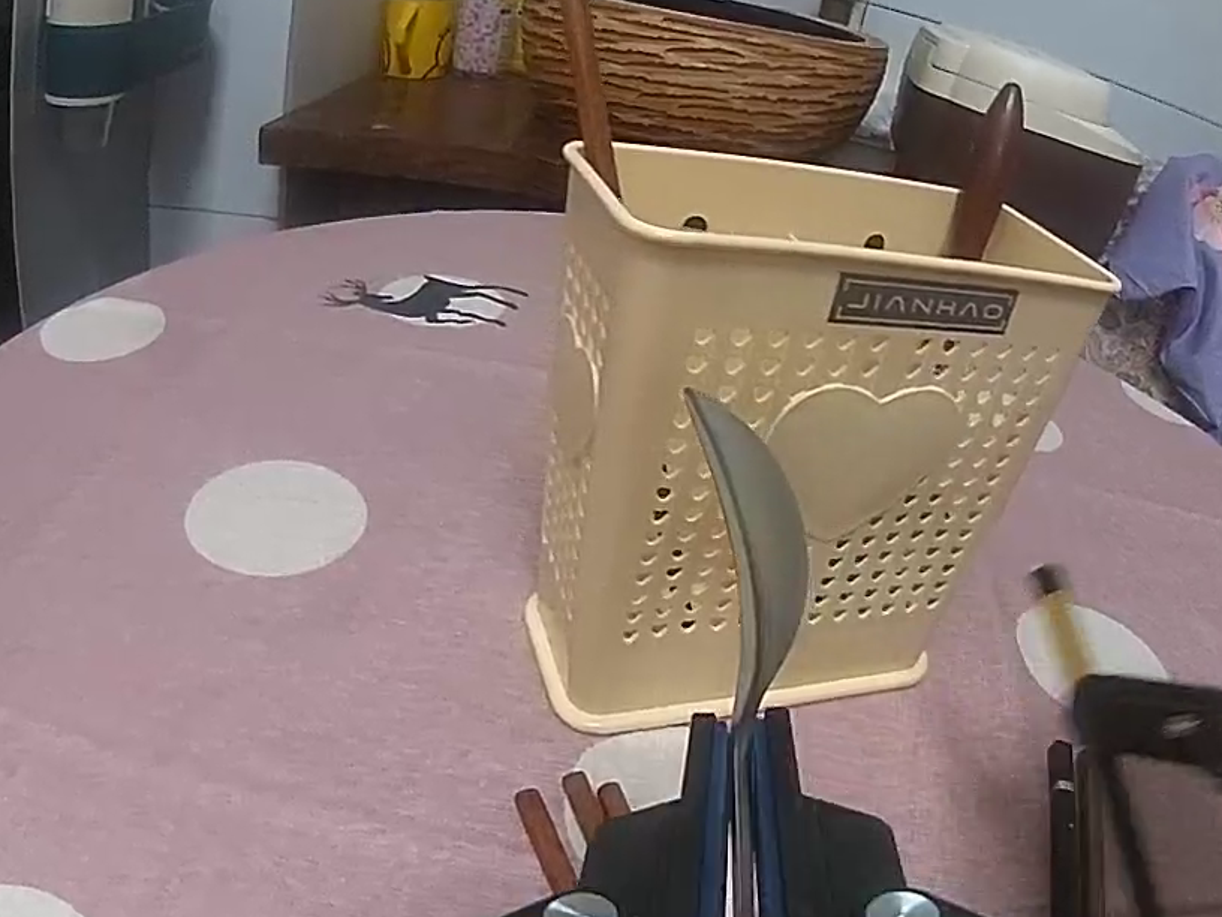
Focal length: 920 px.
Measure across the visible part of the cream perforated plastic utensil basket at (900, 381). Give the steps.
Real size ≈ 16.4 cm
Edge pixels: (798, 699), (845, 171)
Size in the image = sqrt((845 - 798)^2 + (699 - 171)^2) = 530 px
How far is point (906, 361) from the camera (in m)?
0.218
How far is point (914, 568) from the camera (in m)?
0.276
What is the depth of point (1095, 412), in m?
0.550
